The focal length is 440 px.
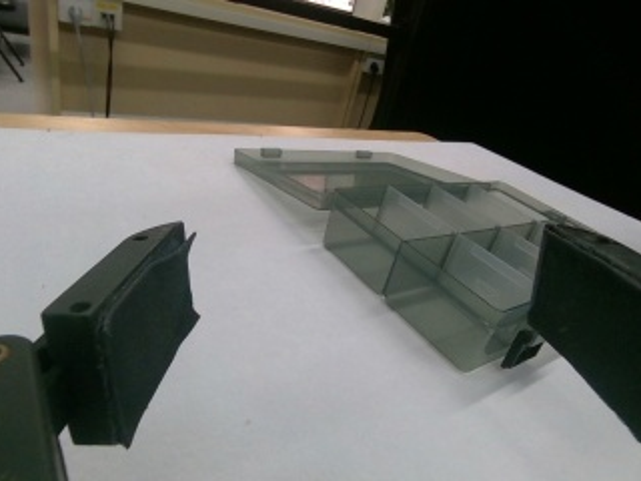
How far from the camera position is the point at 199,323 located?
0.667 feet

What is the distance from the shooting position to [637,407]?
2.93 inches

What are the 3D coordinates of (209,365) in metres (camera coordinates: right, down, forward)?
(-0.047, 0.053, 0.182)

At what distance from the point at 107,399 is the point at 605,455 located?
21.6cm

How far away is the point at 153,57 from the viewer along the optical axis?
57.37 inches

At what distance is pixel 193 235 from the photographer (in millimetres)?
262

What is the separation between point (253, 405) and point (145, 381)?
10.1 centimetres

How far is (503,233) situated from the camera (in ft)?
0.943

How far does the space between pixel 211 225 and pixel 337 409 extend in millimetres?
154

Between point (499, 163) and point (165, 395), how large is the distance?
59.2cm

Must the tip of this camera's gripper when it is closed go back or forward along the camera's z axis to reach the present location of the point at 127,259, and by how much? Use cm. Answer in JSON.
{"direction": "back", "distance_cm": 3.4}

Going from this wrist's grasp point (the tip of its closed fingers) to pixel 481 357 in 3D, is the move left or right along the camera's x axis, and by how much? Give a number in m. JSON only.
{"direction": "right", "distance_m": 0.069}

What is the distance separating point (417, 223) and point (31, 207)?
9.30 inches

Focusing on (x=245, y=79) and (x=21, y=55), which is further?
(x=21, y=55)

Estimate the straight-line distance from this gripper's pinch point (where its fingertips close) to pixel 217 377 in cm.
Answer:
10.0

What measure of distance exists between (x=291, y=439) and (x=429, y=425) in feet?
0.200

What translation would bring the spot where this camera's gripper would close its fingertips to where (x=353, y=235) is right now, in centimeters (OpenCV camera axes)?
(1.1, -0.5, 15.8)

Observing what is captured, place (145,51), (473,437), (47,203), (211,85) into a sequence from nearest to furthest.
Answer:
(473,437)
(47,203)
(145,51)
(211,85)

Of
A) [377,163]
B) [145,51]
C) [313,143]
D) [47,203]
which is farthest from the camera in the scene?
[145,51]

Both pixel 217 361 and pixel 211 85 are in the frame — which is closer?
pixel 217 361

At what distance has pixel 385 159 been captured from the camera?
0.493 meters

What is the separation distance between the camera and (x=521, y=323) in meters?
0.211

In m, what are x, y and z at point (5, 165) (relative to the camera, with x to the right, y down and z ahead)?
(-0.214, -0.051, 0.290)

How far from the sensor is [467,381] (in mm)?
212

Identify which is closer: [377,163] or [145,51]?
[377,163]

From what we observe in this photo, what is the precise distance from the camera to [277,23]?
5.250 feet

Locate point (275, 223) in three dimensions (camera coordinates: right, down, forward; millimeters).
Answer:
(-32, -12, 306)
